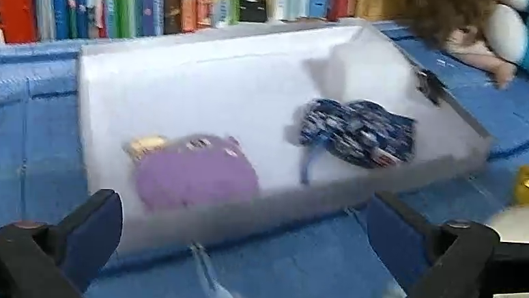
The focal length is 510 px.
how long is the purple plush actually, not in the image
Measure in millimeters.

Probably 77mm.

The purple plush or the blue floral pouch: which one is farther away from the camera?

The blue floral pouch.

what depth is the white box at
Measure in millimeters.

Its depth is about 360mm.

